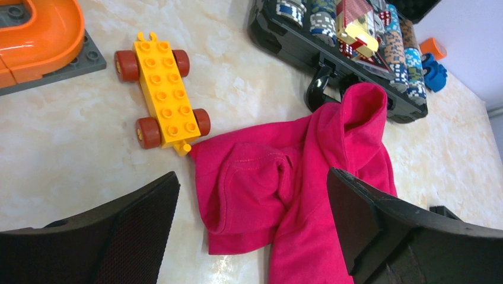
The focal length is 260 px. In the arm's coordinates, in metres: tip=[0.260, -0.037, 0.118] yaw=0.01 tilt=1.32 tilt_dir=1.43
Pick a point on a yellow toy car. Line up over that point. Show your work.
Yellow toy car: pixel (162, 89)
Spot straight below the gripper: (200, 200)
Gap right in the picture ≈ -0.049 m
Gap up in the picture ≈ 0.087 m
Picture right, in the arm's axes = (cos(yaw), sin(yaw)) = (cos(0.01), sin(0.01)) = (1.000, 0.010)
Picture up, in the arm's axes = (-sin(yaw), cos(yaw)) = (-0.010, 1.000)
Move = gap right × picture right + gap up × picture up = -0.049 × (1.000, 0.010) + 0.087 × (-0.010, 1.000) = (-0.050, 0.087) m
Target = tip + move = (0.260, -0.037) + (-0.050, 0.087) = (0.210, 0.050) m
Length of the move = √((-0.050)² + 0.087²) = 0.100 m
Lined up to begin with (within 0.02 m)? 0.100 ≥ 0.02, so no
